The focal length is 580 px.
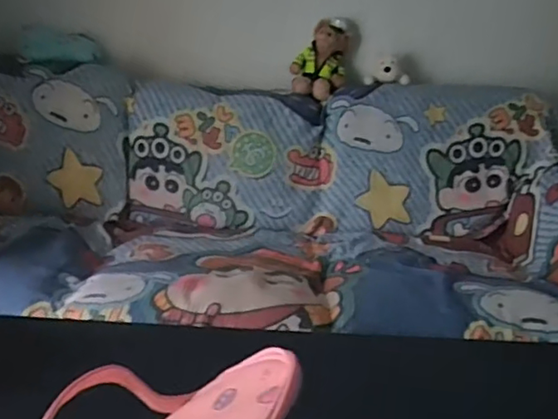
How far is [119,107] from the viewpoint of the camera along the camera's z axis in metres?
1.691

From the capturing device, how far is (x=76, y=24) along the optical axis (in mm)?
1834

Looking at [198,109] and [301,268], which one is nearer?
[301,268]

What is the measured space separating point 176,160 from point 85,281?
48.0 cm

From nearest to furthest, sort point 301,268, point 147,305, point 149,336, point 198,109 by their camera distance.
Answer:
point 149,336 < point 147,305 < point 301,268 < point 198,109

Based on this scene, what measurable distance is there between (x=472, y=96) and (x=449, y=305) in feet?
2.262

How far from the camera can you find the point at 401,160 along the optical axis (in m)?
1.694

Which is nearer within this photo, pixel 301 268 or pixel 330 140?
pixel 301 268

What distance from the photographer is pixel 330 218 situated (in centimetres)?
172.6

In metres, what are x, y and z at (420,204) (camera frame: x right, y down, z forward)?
(0.413, -0.013, 1.705)

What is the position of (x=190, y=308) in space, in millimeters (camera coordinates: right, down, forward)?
(-188, 211, 1243)

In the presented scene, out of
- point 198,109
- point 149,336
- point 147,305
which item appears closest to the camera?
point 149,336

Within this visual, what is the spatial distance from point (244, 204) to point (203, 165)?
16.1cm

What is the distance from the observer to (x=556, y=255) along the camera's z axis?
1.449 meters

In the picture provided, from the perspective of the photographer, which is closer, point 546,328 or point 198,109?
point 546,328

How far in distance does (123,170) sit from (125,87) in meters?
0.242

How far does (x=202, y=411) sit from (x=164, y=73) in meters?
1.920

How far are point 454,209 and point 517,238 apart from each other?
0.617ft

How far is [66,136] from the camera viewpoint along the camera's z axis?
167.5 centimetres

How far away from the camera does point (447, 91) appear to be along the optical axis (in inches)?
66.51

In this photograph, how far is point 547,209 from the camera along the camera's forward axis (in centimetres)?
153.3

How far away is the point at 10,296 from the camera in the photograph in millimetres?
1259

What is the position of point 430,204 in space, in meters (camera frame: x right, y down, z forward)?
(0.441, -0.016, 1.702)
